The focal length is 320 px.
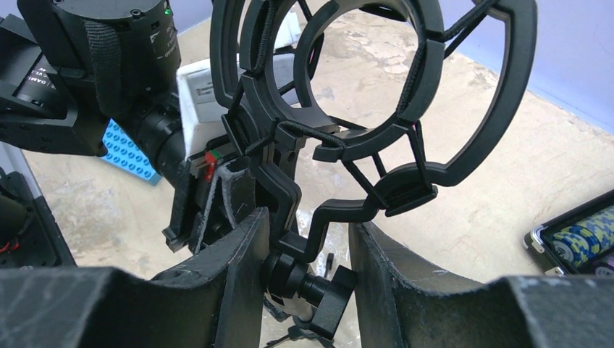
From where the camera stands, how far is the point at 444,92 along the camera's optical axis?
0.538 m

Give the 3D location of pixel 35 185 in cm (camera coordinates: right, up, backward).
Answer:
(-43.9, -1.2, -49.0)

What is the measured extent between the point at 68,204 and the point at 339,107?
449 mm

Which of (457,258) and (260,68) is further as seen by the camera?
(457,258)

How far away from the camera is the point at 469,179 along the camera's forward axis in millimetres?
451

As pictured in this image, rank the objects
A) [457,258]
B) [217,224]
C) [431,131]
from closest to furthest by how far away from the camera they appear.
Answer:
[217,224]
[457,258]
[431,131]

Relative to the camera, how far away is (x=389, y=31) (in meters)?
0.629

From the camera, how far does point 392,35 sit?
24.45 inches

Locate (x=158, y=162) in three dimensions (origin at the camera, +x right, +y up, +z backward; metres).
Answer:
(-0.107, 0.011, -0.217)

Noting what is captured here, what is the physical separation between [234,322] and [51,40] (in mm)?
193

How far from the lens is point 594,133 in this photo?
1.564 feet

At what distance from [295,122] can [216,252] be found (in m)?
0.047

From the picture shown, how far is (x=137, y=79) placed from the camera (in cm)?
19.3

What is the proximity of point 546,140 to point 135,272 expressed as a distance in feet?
2.047

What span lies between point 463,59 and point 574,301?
64.4cm

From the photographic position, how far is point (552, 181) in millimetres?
441

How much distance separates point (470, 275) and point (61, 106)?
1.434 ft

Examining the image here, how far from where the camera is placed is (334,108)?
534 millimetres

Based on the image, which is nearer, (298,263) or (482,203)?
(298,263)

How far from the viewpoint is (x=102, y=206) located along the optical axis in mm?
466

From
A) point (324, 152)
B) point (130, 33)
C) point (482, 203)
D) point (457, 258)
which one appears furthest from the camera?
point (482, 203)

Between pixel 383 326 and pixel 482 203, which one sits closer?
pixel 383 326

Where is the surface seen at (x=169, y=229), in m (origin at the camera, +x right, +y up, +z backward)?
(-0.101, -0.036, -0.219)
